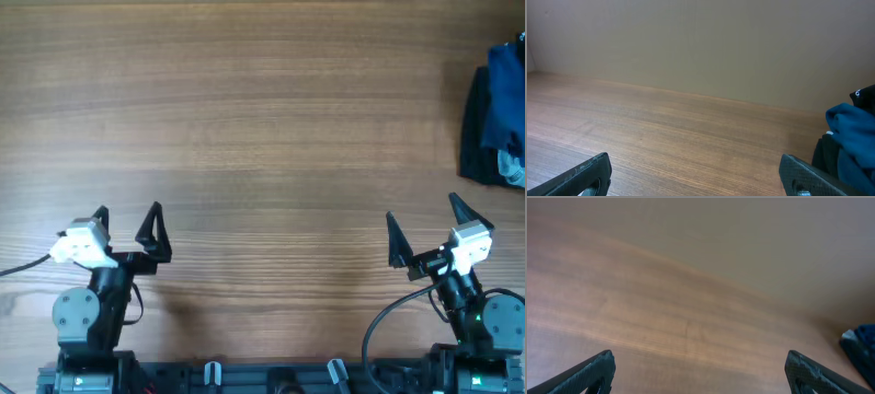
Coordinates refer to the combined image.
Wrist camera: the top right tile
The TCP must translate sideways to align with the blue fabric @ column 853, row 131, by 10.0 inches to the right.
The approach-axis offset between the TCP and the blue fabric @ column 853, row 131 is 6.7 inches.
